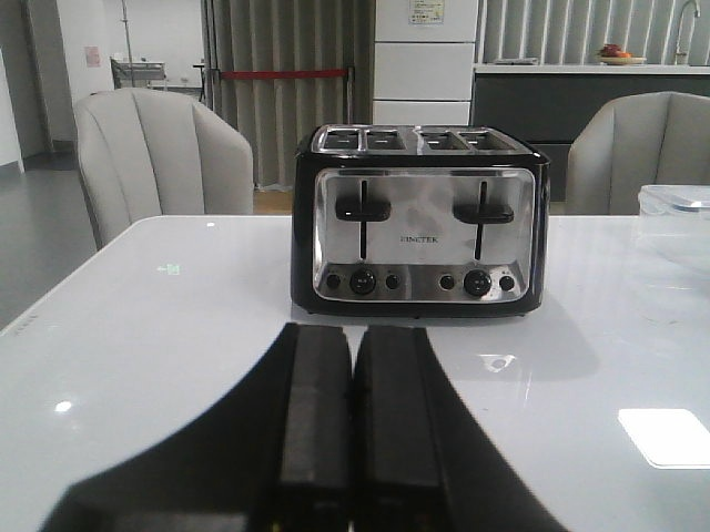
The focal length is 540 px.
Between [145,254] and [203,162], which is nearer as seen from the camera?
[145,254]

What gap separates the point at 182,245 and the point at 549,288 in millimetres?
504

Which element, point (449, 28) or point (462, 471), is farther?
point (449, 28)

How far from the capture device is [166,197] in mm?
1553

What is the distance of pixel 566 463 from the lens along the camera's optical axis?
0.38m

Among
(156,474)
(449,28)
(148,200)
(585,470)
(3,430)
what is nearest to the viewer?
(156,474)

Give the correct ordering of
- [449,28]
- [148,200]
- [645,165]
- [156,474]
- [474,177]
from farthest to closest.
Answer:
[449,28]
[645,165]
[148,200]
[474,177]
[156,474]

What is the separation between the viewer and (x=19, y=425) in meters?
0.41

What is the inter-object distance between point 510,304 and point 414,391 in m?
0.48

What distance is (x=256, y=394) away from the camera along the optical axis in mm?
89

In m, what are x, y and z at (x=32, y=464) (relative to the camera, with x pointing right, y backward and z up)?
(-0.220, -0.372, -0.152)

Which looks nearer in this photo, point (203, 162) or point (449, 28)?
point (203, 162)

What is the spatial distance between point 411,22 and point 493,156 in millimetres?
2903

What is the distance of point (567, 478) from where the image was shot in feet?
1.19

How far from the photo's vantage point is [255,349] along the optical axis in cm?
51.5

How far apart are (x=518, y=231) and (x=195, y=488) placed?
501 mm

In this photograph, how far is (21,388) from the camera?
1.495 ft

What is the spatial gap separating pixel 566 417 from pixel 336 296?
9.30 inches

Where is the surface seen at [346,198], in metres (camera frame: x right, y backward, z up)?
(-0.009, -0.524, 0.041)

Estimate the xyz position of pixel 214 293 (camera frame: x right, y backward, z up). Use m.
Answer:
(-0.165, -0.635, -0.060)

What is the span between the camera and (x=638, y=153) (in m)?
1.65

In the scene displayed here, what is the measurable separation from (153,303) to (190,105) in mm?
1111

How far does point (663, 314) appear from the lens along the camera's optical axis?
0.59m
